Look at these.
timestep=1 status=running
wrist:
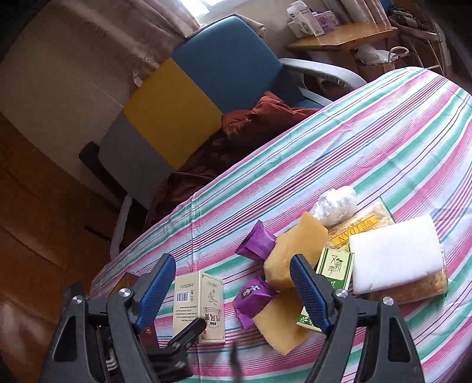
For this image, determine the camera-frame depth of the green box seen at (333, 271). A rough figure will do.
13 centimetres
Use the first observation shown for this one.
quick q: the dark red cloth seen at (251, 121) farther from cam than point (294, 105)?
no
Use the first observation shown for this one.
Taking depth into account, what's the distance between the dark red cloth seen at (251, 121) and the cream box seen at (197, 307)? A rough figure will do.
40 centimetres
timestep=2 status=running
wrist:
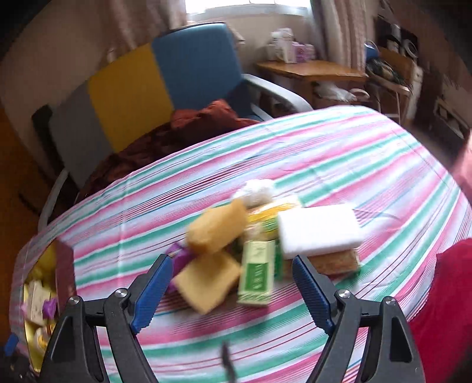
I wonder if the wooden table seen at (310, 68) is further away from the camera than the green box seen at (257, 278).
yes
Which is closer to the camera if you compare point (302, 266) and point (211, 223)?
point (302, 266)
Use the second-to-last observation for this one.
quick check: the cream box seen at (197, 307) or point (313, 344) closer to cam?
point (313, 344)
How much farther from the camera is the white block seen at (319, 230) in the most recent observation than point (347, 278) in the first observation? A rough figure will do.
6 centimetres
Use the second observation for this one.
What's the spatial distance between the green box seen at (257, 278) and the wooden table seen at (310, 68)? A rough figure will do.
100 centimetres
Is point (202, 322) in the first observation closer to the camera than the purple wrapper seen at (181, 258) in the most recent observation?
yes
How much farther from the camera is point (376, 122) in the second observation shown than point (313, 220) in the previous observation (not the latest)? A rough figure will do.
18 centimetres
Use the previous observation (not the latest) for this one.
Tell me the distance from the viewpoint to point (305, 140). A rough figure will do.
30 centimetres
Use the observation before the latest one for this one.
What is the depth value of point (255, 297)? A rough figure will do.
17 centimetres
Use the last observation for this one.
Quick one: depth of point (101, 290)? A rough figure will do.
22 centimetres
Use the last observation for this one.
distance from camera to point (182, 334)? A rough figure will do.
17 centimetres
